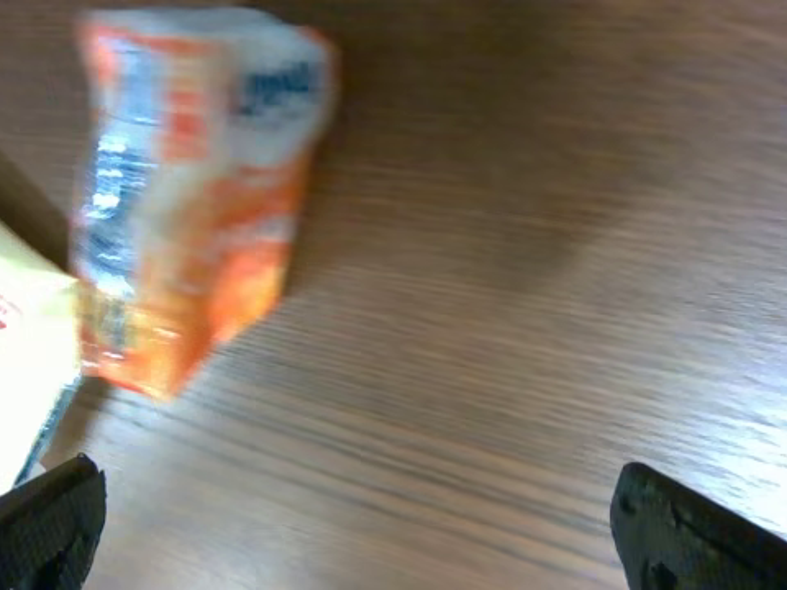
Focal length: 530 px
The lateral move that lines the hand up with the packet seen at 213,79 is 23 mm to the left.
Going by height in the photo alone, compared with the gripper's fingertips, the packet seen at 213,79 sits higher.
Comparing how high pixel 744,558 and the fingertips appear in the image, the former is lower.
